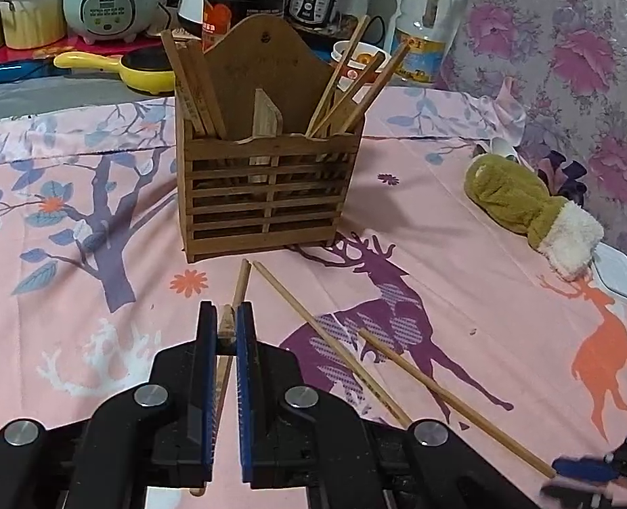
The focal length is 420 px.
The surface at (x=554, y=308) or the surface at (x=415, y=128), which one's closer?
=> The surface at (x=554, y=308)
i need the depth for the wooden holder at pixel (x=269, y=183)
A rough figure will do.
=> ~33 cm
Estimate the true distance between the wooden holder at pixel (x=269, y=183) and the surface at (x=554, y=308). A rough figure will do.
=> ~33 cm
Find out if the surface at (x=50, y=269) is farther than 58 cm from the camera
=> No
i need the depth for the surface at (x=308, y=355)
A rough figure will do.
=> ~31 cm
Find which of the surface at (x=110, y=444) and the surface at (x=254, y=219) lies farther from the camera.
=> The surface at (x=254, y=219)
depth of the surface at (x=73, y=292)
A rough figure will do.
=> ~29 cm
